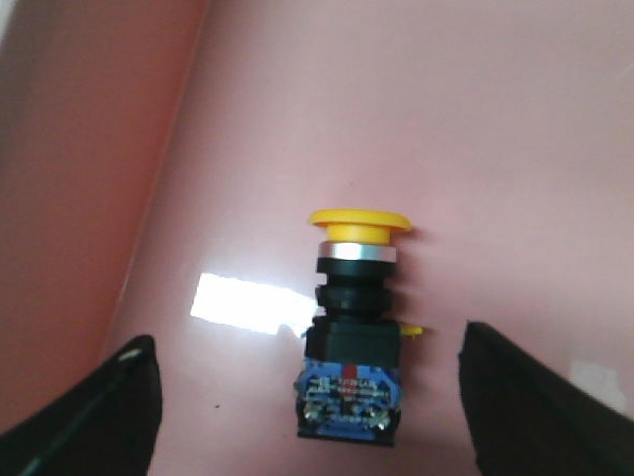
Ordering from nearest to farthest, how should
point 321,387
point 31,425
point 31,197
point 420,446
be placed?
point 31,425
point 31,197
point 321,387
point 420,446

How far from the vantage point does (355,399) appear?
0.603 ft

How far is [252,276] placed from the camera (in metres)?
0.22

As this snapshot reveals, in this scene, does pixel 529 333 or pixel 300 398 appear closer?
pixel 300 398

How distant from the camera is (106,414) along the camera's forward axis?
0.09m

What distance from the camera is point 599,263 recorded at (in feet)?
0.69

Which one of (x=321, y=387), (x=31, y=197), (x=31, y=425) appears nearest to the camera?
(x=31, y=425)

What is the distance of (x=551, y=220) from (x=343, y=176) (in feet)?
0.28

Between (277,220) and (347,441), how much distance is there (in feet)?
0.30

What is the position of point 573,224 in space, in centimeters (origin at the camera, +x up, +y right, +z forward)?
(0.6, 10.3, 21.4)

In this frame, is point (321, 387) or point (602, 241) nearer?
point (321, 387)

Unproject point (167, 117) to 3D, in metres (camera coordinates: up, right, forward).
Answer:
(0.053, -0.065, 0.227)

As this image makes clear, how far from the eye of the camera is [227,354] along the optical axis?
21.5 cm

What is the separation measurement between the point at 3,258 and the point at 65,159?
37 mm

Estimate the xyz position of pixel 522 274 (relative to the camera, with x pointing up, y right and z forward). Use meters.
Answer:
(-0.014, 0.082, 0.212)

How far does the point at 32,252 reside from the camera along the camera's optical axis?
16.4cm

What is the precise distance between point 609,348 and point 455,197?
81 mm

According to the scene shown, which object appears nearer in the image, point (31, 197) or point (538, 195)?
point (31, 197)

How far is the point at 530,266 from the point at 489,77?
8.2 centimetres

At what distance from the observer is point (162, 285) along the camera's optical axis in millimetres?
220

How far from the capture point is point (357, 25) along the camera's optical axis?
0.770 ft

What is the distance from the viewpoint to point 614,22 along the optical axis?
22.8 centimetres

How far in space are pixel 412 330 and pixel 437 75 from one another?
0.11 metres
